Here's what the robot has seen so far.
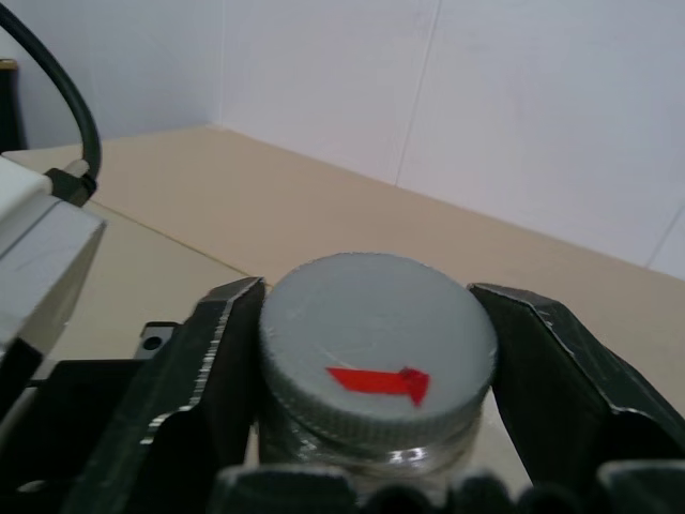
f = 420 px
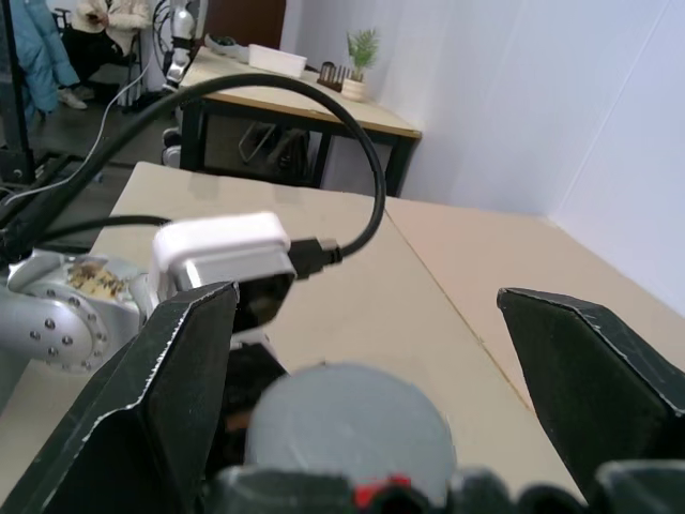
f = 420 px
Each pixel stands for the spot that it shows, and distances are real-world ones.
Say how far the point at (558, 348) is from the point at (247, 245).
10.0 centimetres
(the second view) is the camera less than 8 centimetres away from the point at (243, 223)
no
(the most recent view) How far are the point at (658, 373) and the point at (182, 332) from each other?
7.4 centimetres
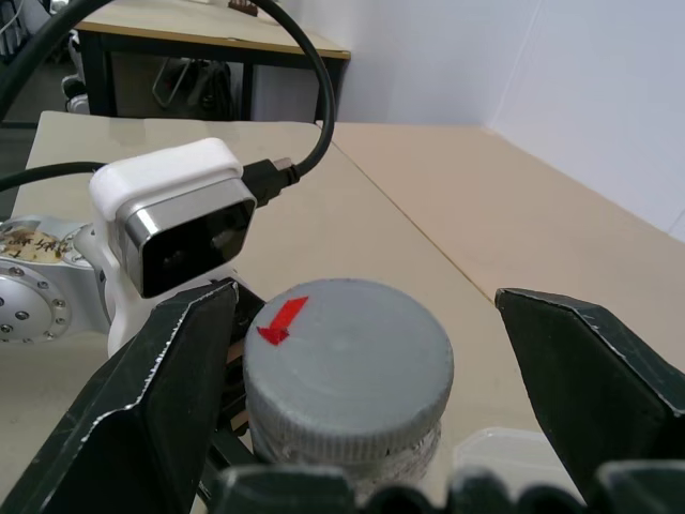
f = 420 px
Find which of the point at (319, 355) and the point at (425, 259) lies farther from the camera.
the point at (425, 259)
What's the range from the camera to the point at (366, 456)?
7.4 centimetres
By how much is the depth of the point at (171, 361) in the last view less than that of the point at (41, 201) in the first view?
2.5 centimetres
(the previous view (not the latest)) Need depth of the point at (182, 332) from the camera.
6.9 centimetres
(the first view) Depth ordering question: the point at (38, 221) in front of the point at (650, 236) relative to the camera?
yes
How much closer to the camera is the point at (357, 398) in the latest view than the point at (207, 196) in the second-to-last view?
55.3 centimetres
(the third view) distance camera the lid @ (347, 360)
8.3 centimetres
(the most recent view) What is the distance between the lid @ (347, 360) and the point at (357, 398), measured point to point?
0.8 centimetres
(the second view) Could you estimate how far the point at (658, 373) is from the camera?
6.2 centimetres
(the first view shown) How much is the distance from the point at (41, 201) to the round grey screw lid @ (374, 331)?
7.6 centimetres
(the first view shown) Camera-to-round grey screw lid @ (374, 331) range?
7.7 centimetres
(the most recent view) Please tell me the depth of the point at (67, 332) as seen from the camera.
21.7 centimetres
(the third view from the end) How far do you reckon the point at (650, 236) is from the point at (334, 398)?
73.3 centimetres
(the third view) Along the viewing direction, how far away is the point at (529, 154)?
83.3 centimetres
